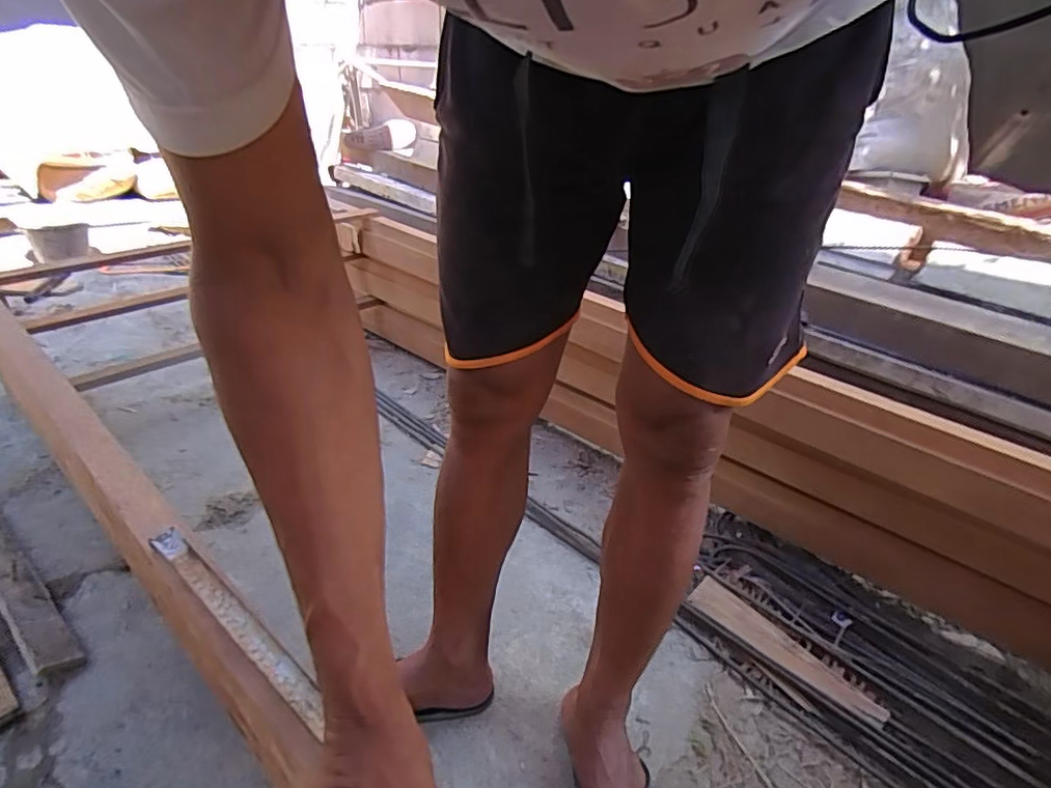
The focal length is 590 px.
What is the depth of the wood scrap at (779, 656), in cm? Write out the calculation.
Endpoints: (694, 588), (880, 728)
True span ~ 36.1 cm
Span in pixels = sqrt((880 - 694)**2 + (728 - 588)**2) = 233 px
Distance from the camera = focal length * true span / span in pixels = 590 * 36.1 / 233 = 91.4 cm
